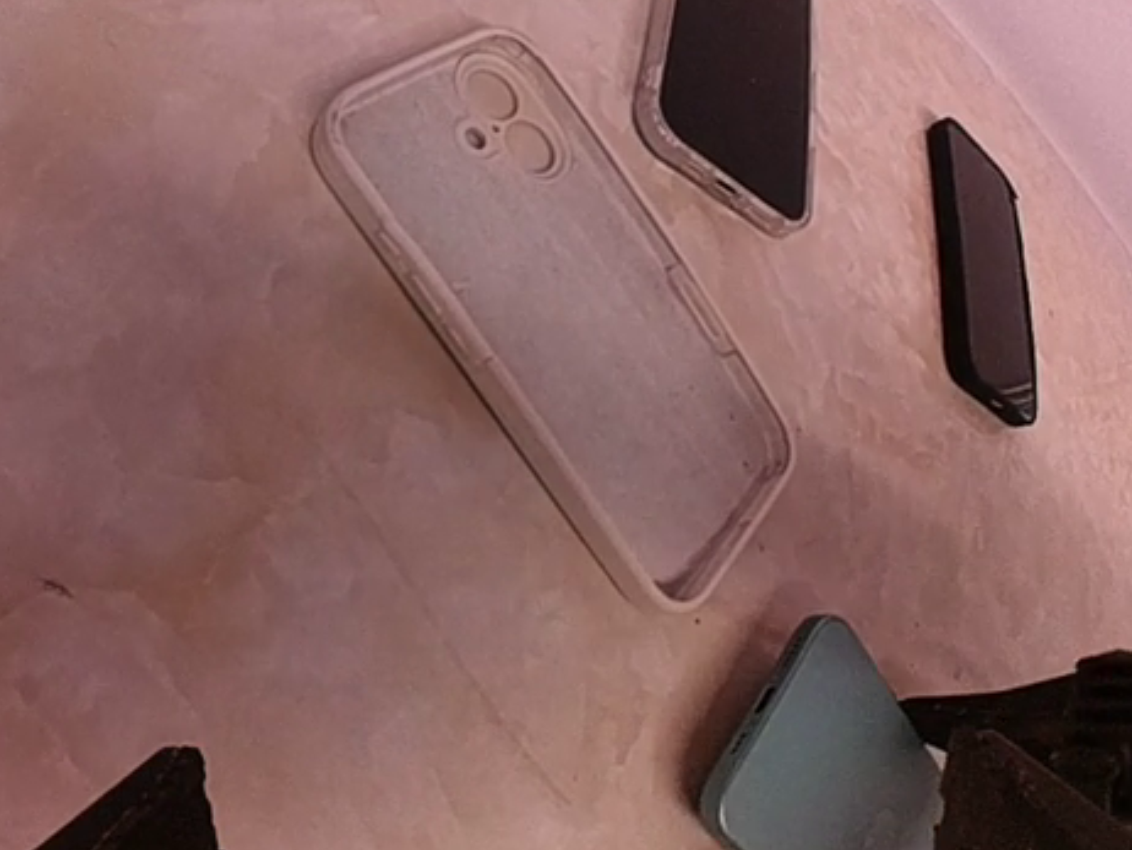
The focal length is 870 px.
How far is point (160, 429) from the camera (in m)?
0.153
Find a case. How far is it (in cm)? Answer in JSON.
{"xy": [461, 160], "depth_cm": 21.2}
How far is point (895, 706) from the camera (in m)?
0.235
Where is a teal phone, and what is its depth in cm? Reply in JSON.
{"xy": [822, 792], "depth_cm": 20.9}
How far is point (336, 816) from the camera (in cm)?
15.1
